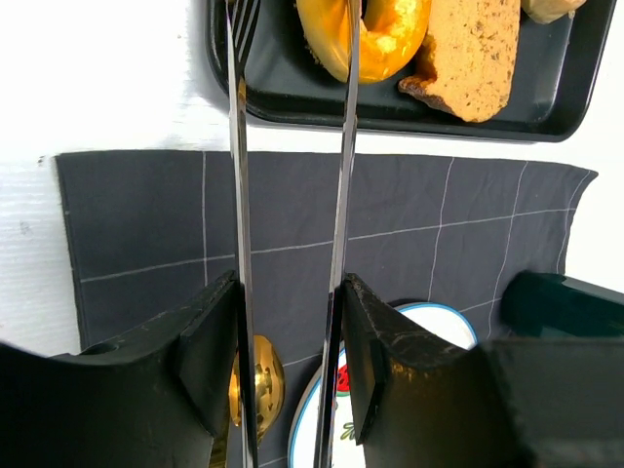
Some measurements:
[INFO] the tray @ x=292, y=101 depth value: 22.2 cm
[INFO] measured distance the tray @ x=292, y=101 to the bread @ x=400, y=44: 6.7 cm
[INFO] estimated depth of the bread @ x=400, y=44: 21.2 cm
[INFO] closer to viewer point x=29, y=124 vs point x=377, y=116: Point x=29, y=124
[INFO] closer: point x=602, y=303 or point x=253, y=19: Point x=253, y=19
